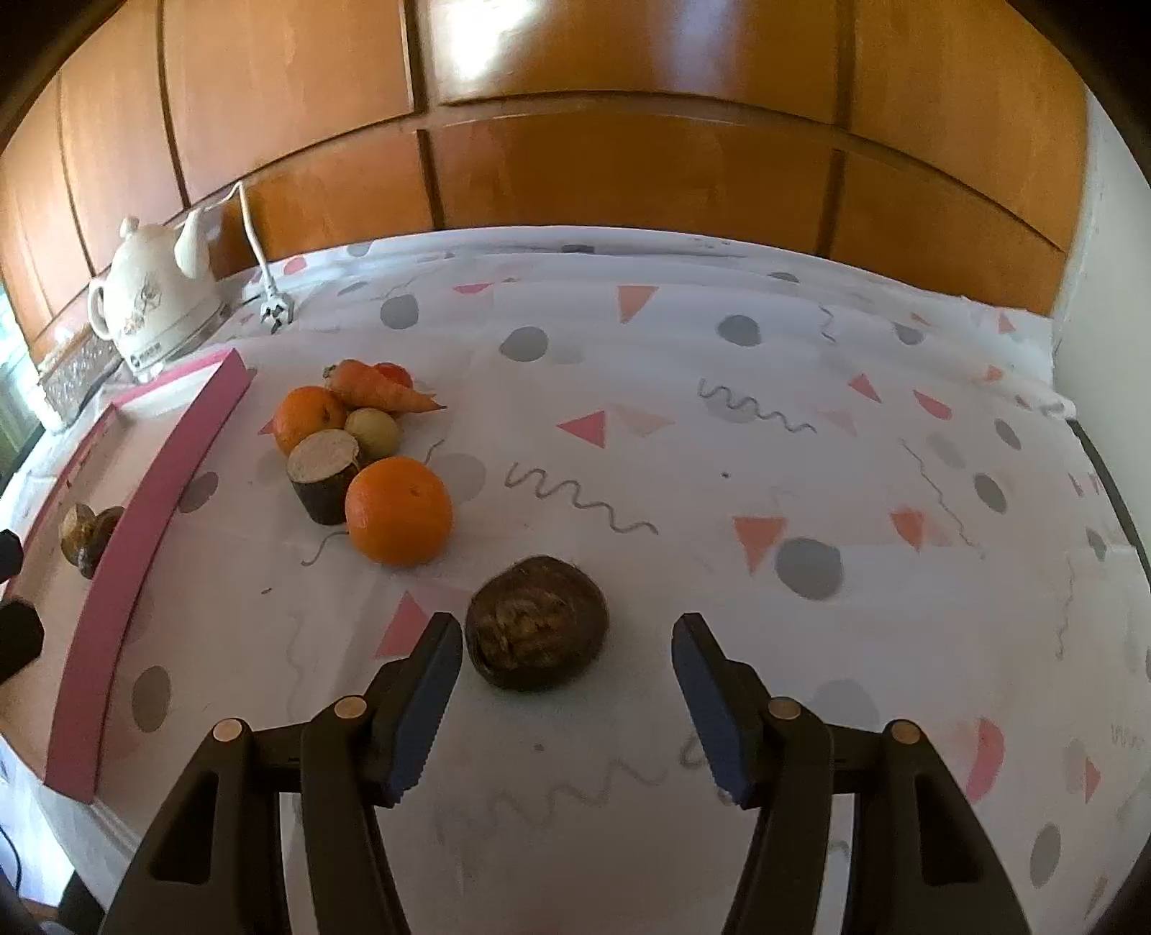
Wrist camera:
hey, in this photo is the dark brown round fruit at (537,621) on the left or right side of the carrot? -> Right.
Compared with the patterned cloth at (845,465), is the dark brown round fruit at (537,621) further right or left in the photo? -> Left.
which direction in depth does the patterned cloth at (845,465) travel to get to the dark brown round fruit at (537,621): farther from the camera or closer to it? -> Closer.
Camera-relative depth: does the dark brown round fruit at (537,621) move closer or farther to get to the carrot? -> Farther.
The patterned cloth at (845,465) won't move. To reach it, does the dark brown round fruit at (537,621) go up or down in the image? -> Up.
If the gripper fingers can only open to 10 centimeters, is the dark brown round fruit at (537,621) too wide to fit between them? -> No.
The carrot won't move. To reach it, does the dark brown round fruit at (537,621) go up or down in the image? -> Up.
